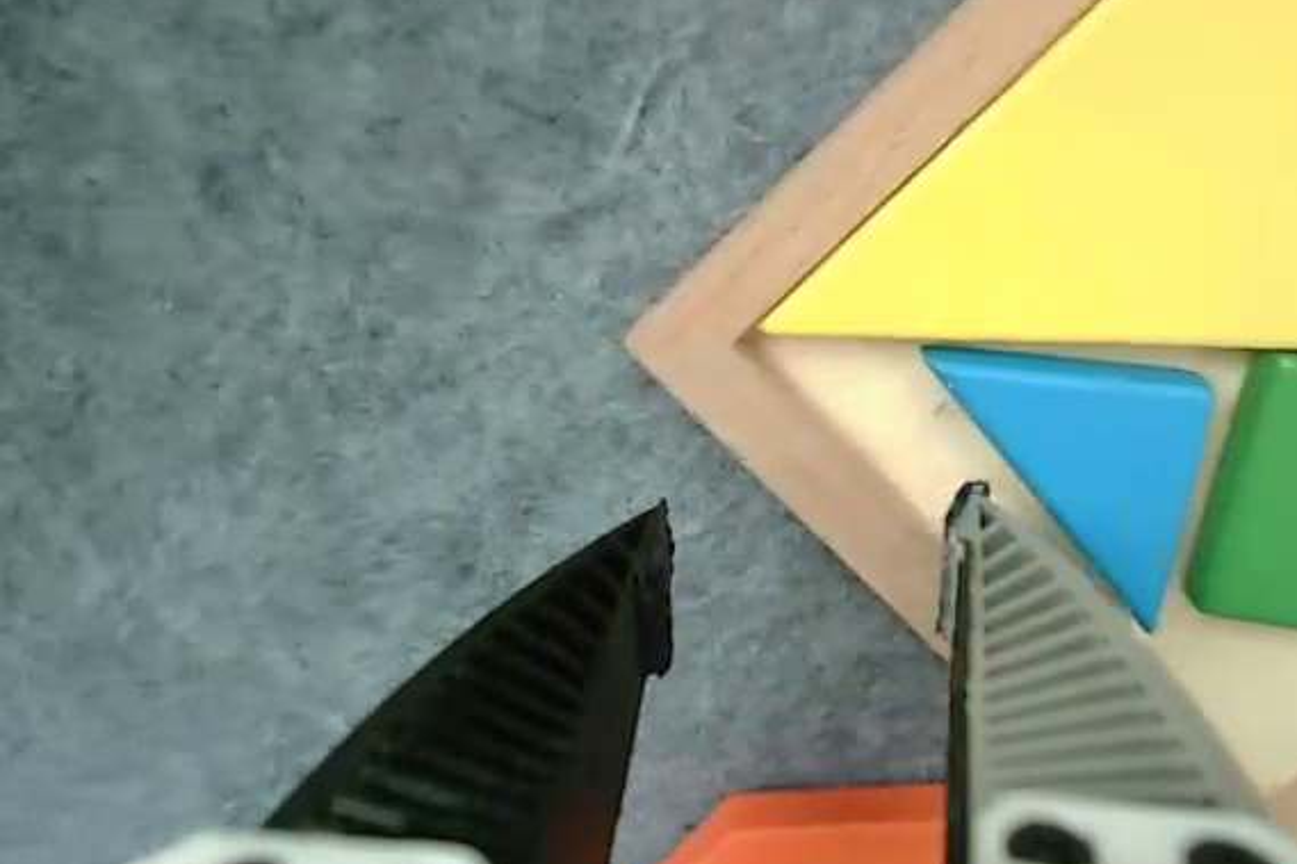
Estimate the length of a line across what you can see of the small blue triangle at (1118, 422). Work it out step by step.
Actual span ≈ 2.3 cm
Edges: (1035, 492), (1183, 369)
Span in pixels = √((1183 − 1035)² + (492 − 369)²) = 192 px
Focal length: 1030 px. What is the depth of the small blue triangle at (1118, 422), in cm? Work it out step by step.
Distance = focal length × actual span ÷ span in pixels = 1030 × 2.3 ÷ 192 = 12.3 cm
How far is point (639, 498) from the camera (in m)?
0.145
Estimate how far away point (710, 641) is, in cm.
15.1
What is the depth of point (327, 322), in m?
0.141
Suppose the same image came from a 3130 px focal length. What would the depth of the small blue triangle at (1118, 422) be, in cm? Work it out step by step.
Distance = focal length × actual span ÷ span in pixels = 3130 × 2.3 ÷ 192 = 37.5 cm
